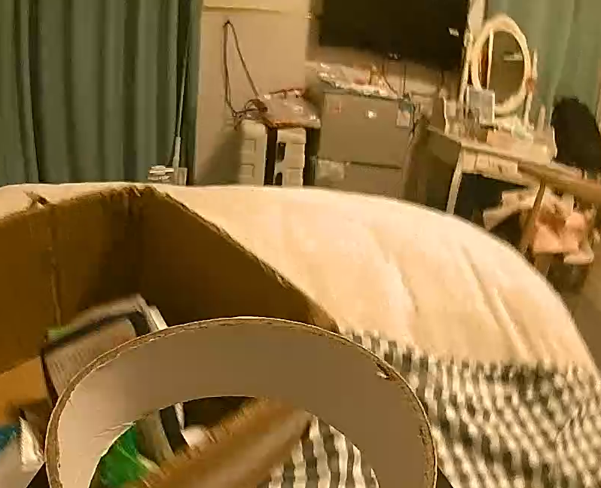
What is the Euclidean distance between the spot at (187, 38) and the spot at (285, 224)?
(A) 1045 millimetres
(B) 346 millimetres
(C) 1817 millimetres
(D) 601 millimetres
C
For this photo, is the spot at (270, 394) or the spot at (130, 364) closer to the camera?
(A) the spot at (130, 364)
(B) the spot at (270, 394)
A
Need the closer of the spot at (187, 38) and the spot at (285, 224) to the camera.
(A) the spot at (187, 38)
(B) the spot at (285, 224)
B
